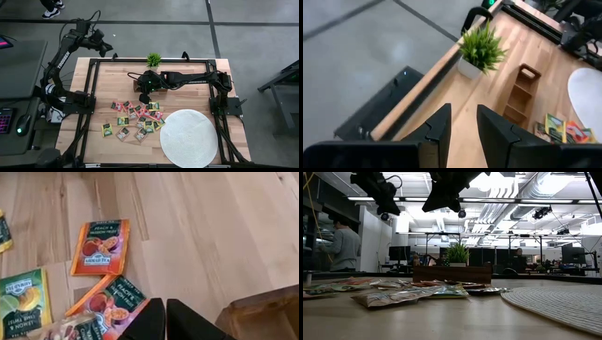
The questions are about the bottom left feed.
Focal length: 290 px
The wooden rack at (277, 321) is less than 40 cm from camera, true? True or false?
True
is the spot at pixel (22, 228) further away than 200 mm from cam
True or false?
True
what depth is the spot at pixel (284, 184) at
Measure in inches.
15.2 in
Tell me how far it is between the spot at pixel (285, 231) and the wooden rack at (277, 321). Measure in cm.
12.0 cm
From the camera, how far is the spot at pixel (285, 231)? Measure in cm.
35.3 cm
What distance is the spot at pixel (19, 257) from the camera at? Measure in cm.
35.3 cm
